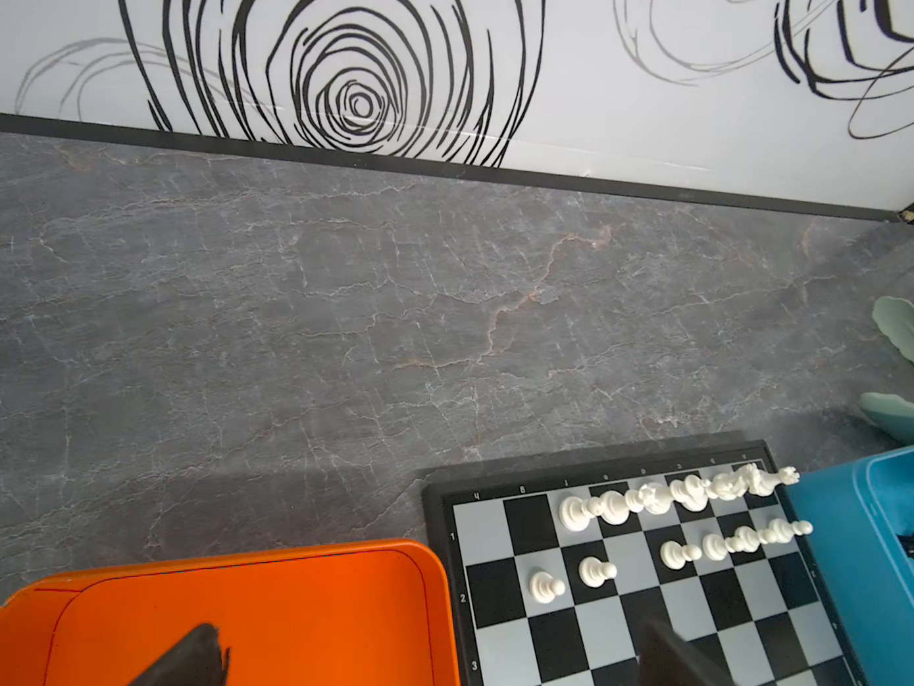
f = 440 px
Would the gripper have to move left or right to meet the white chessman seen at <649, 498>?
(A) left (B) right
B
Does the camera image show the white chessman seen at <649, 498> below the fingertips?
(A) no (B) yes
A
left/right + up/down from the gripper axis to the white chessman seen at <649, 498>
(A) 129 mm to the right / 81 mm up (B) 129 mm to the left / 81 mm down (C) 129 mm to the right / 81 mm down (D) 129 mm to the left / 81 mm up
C
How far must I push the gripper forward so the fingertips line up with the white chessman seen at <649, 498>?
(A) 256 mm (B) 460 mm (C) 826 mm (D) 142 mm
D
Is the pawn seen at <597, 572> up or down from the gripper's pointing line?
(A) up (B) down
B
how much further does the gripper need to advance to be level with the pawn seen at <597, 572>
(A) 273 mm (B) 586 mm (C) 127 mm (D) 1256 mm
C
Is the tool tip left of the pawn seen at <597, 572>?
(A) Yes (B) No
A
